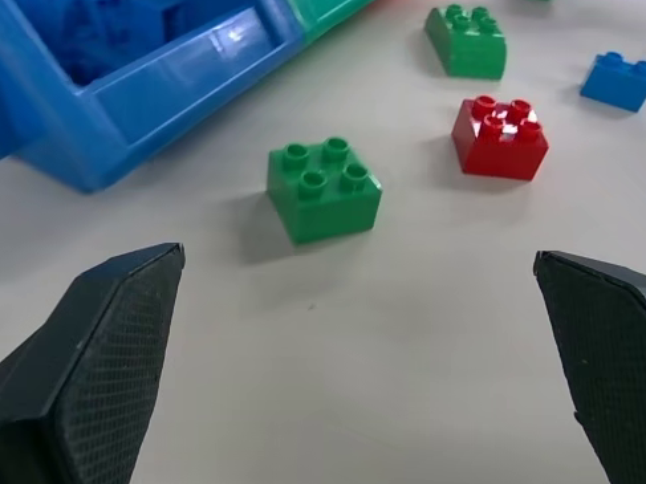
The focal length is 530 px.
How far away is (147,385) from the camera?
8.2 cm

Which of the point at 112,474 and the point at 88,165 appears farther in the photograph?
the point at 88,165

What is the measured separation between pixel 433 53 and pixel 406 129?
0.270 ft

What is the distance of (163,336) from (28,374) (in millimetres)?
31

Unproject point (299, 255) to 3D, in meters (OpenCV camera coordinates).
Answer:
(-0.008, 0.004, 0.181)

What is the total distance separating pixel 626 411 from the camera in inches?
2.88

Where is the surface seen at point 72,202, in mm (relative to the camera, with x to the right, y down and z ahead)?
(-89, -14, 185)

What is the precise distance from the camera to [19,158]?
0.190 m

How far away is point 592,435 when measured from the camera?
0.268ft

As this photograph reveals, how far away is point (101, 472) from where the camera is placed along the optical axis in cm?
6.6

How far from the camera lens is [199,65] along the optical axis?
0.608ft

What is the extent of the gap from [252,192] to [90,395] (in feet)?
0.464

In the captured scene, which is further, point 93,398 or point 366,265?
point 366,265

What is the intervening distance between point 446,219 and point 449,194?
0.050 ft

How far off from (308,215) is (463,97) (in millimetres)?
138

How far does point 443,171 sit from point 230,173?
89 mm

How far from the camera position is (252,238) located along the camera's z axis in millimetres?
185

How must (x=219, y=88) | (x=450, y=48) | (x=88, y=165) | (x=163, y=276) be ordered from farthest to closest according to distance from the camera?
(x=450, y=48)
(x=219, y=88)
(x=88, y=165)
(x=163, y=276)

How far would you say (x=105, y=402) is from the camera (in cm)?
6.7

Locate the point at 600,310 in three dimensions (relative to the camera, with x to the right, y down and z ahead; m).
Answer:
(0.043, 0.011, 0.081)

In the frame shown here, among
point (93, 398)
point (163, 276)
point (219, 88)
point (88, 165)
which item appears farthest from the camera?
point (219, 88)

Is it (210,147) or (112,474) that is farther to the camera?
(210,147)

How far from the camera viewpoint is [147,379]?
82mm
